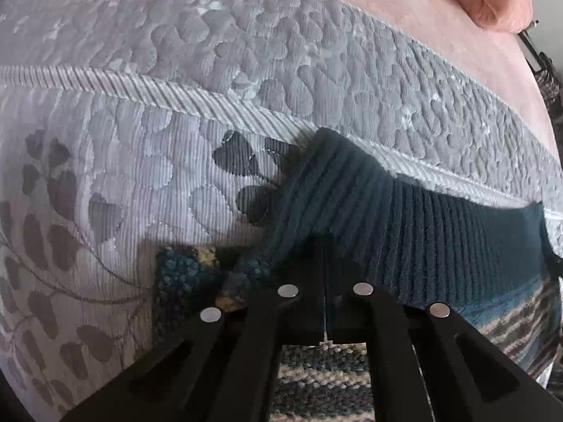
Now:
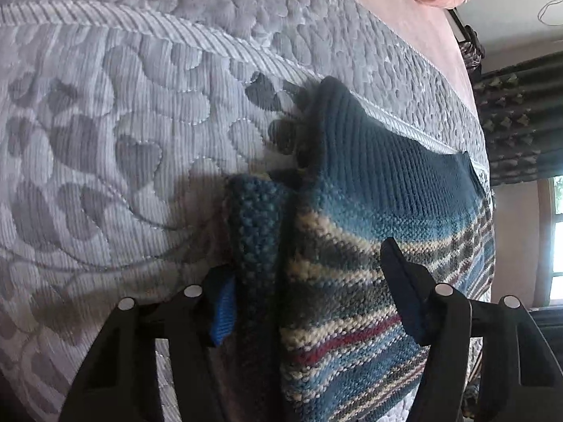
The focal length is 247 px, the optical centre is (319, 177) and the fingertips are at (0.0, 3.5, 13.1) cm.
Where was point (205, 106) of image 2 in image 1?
[167, 171]
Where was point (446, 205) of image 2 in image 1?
[496, 280]
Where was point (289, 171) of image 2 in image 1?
[240, 249]
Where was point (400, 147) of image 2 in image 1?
[432, 210]
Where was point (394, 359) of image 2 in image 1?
out of view
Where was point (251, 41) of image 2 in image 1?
[229, 94]
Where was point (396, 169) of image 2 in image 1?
[420, 241]
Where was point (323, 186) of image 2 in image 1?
[251, 271]
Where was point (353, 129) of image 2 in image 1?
[345, 195]
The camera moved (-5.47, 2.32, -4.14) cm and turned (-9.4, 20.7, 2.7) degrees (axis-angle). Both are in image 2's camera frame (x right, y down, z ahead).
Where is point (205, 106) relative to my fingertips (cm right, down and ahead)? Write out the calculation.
In image 1: (167, 171)
Lens distortion: too large to triangulate
Depth by eye ≈ 11.5 cm
Right of the camera ≈ -6.0 cm
Down from the camera ≈ -3.7 cm
Offset = (right, down, depth) - fingertips = (-6.0, -3.7, 11.5) - (0.0, 3.5, 13.1) = (-6.0, -7.2, -1.6) cm
Between the fingers? no
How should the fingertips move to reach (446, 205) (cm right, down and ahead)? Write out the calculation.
In image 1: (496, 280)
Lens distortion: too large to triangulate
Depth by eye ≈ 24.4 cm
Right of the camera ≈ 13.9 cm
Down from the camera ≈ 3.1 cm
Offset = (right, down, depth) - fingertips = (13.9, 3.1, 24.4) - (0.0, 3.5, 13.1) = (13.9, -0.4, 11.3) cm
Between the fingers? no
